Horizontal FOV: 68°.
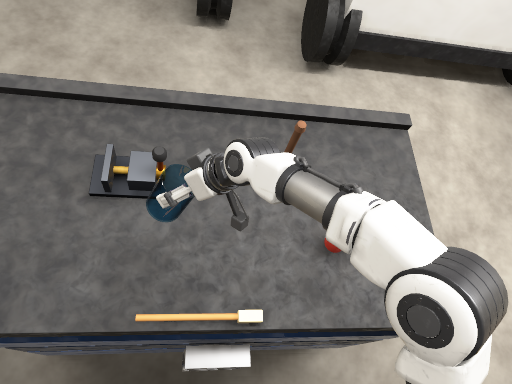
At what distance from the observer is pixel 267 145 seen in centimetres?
55.3

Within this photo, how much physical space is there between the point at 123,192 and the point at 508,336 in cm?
217.6

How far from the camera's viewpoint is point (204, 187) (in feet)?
2.02

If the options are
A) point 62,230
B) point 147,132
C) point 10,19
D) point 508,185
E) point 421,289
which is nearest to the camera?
point 421,289

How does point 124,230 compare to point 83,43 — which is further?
point 83,43

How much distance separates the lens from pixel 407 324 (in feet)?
1.23

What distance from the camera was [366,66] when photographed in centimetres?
278.6

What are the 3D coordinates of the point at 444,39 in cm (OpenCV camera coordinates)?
(124.5, -100.7, 249.2)

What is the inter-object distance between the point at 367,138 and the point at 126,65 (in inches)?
68.29

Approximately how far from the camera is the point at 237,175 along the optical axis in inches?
21.35

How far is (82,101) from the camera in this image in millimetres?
1120

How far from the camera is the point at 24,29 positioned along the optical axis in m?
2.34

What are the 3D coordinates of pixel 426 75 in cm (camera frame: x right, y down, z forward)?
(129.6, -88.6, 286.9)

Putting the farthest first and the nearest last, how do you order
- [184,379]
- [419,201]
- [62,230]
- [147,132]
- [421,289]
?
[184,379] > [419,201] > [147,132] > [62,230] > [421,289]

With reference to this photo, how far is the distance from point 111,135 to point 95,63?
1.51 m

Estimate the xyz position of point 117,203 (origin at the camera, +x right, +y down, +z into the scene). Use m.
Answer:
(-0.368, 0.031, 1.004)

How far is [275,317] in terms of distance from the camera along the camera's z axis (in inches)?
37.50

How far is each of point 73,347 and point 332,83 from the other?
7.337 feet

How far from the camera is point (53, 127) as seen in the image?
1.06 m

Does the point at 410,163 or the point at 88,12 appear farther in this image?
the point at 88,12

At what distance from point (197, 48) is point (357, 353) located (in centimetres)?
209.5

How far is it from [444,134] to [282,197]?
8.270 feet

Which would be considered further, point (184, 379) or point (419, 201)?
point (184, 379)
